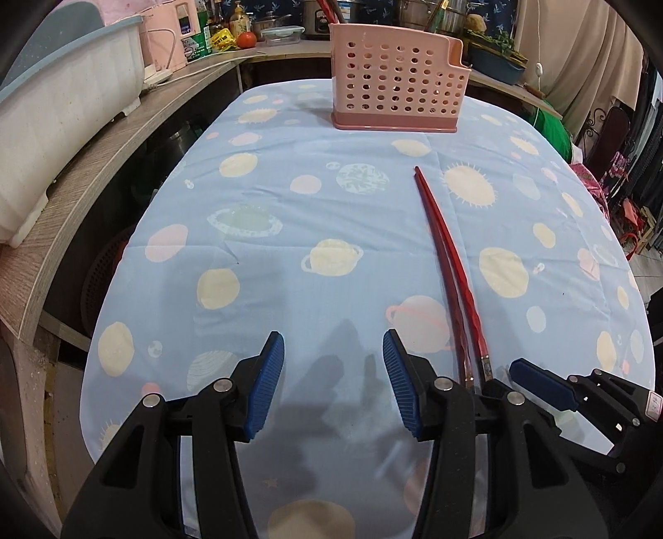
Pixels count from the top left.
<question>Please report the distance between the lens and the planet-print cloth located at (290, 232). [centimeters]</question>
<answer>20.3</answer>
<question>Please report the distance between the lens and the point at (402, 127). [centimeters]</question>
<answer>29.8</answer>
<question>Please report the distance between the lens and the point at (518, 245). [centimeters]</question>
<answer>19.8</answer>
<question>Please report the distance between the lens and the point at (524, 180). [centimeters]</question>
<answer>25.3</answer>
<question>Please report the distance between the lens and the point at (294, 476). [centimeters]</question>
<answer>11.1</answer>
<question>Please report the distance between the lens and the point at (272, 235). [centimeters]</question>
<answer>20.2</answer>
